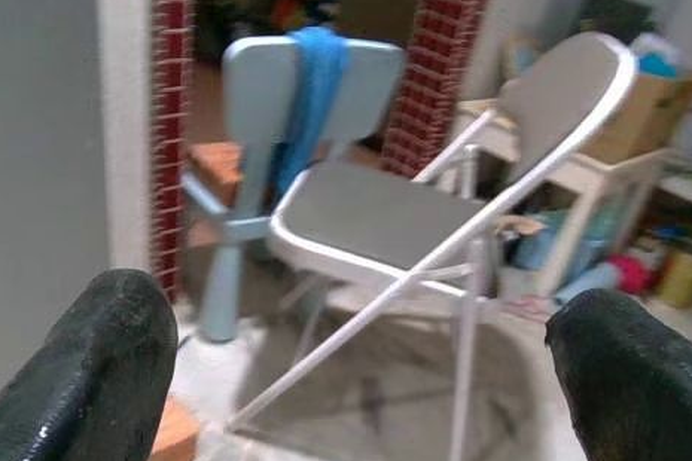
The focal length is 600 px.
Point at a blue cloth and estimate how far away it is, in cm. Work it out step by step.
Position in the image: (323, 51)
Edges: (304, 168), (321, 26)
Size in pixels = √((321 - 304)² + (168 - 26)²) = 143 px
True size ≈ 24.6 cm
Depth = focal length × true size / size in pixels = 600 × 24.6 / 143 = 103.2 cm
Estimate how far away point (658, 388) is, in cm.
7.2
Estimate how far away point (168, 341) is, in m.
0.095
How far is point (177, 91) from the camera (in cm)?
111.1
